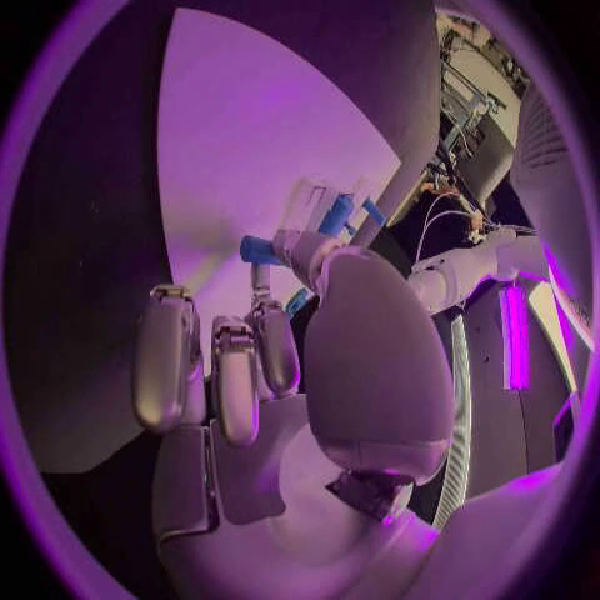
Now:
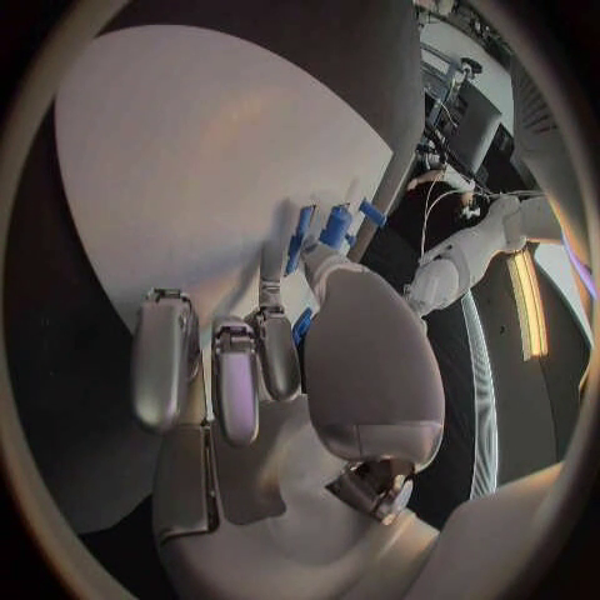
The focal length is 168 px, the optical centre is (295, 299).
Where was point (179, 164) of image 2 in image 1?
[235, 127]
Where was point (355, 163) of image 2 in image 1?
[364, 163]
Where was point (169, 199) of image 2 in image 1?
[222, 149]
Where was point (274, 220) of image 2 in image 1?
[290, 192]
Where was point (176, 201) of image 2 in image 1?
[227, 153]
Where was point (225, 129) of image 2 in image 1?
[271, 112]
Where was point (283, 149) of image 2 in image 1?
[307, 137]
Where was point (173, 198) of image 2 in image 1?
[225, 149]
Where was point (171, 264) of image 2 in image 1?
[210, 200]
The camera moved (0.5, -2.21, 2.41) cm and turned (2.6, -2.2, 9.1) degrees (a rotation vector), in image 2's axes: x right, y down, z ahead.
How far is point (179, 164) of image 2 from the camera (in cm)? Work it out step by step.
In image 1: (235, 127)
Lens distortion: too large to triangulate
Estimated depth ≈ 4.7 cm
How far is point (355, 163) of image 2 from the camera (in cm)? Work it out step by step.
In image 1: (364, 163)
Lens distortion: too large to triangulate
Estimated depth ≈ 15.4 cm
